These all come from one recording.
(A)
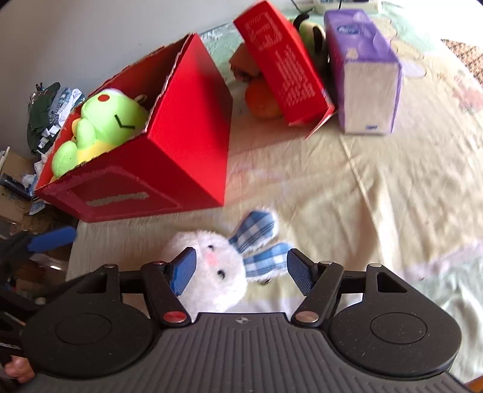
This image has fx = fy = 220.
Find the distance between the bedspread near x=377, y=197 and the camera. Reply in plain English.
From the viewpoint of this photo, the bedspread near x=377, y=197 is 18.7 cm away.

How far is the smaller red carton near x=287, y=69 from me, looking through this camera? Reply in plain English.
The distance from the camera to the smaller red carton near x=287, y=69 comes out to 17.2 cm.

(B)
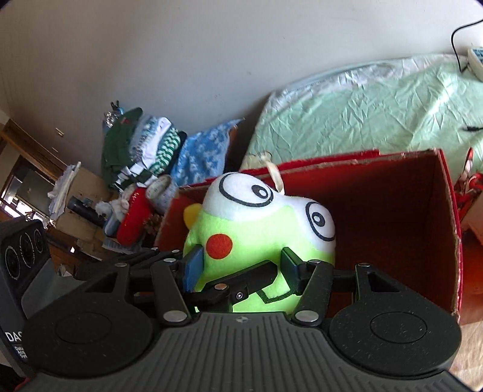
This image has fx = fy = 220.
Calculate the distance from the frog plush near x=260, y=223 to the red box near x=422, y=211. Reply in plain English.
The straight-line distance between the frog plush near x=260, y=223 and the red box near x=422, y=211 is 16.2 cm.

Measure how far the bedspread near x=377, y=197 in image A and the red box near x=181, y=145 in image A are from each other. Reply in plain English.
Straight-line distance, the bedspread near x=377, y=197 in image A to the red box near x=181, y=145 in image A: 18.6 cm.

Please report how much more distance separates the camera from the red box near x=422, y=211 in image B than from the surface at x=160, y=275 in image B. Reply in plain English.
The distance from the camera to the red box near x=422, y=211 in image B exceeds that to the surface at x=160, y=275 in image B by 8.5 cm.

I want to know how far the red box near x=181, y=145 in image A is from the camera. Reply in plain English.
From where the picture was taken, the red box near x=181, y=145 in image A is about 18.5 cm away.

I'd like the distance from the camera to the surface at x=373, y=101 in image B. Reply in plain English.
Relative to the camera, the surface at x=373, y=101 in image B sits at a depth of 33.1 cm.

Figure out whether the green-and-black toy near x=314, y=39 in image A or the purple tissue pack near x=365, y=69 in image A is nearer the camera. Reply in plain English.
Between the purple tissue pack near x=365, y=69 in image A and the green-and-black toy near x=314, y=39 in image A, the lens is nearest to the purple tissue pack.

